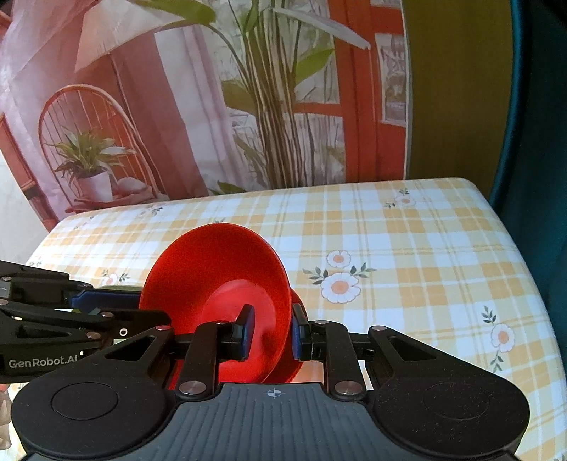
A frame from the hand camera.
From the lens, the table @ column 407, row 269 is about 25 centimeters away.
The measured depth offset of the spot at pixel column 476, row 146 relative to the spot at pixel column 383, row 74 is 7 centimeters.
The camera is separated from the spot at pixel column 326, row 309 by 24 centimeters.
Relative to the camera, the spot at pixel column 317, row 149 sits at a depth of 41 centimeters.
